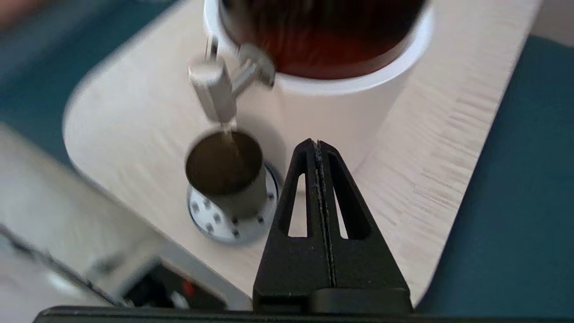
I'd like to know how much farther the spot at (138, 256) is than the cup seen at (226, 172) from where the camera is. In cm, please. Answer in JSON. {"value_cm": 72.2}
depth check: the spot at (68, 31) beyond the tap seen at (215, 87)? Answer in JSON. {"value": true}
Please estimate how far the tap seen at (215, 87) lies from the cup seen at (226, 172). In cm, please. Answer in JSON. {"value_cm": 10.6}
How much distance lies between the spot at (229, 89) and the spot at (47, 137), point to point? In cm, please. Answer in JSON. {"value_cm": 94.3}
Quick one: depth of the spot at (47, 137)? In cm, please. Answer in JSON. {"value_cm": 86.1}
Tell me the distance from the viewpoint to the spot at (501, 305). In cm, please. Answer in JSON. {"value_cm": 62.3}
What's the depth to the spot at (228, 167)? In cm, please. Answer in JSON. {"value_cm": 27.8}
